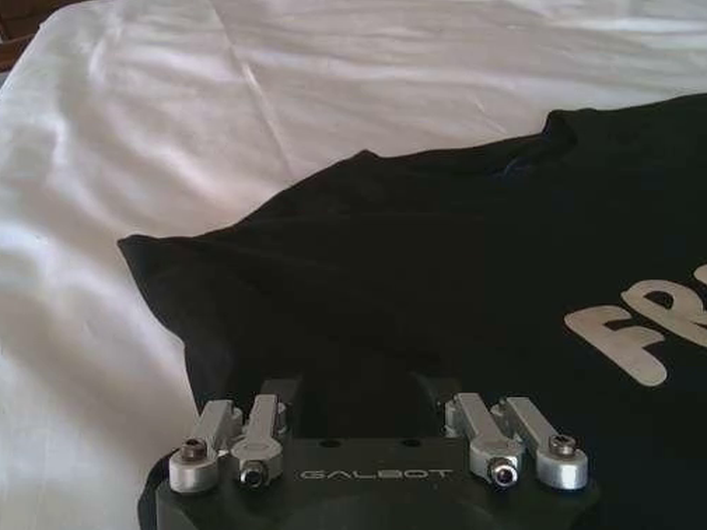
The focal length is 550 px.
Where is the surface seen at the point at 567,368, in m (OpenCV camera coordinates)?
(0.089, 0.043, 0.232)

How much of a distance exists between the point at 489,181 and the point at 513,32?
0.35 m

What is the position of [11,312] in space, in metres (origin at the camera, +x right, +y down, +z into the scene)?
(-0.195, 0.027, 0.304)

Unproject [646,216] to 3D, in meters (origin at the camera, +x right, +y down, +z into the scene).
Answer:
(0.168, -0.028, 0.323)

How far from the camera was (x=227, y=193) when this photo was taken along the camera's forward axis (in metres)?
0.40

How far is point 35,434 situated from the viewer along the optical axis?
23.1cm

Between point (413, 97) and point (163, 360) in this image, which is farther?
point (413, 97)

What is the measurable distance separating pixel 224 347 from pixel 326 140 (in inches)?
9.77

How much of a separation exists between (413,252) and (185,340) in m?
0.13

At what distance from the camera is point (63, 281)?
32.6 cm

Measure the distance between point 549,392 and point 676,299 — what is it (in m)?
0.09

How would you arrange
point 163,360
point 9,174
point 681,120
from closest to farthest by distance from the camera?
point 163,360, point 681,120, point 9,174

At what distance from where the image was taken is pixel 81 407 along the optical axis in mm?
242

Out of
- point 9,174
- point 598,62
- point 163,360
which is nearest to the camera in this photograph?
point 163,360

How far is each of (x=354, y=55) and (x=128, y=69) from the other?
329 mm

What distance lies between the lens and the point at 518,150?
0.40 m

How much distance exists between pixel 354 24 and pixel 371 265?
0.56 meters

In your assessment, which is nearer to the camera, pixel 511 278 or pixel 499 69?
pixel 511 278

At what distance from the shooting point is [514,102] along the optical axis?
483 mm

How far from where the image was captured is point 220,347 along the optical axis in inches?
9.56

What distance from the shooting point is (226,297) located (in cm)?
27.0

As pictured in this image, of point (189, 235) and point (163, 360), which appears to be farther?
point (189, 235)

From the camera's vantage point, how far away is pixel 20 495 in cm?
20.7
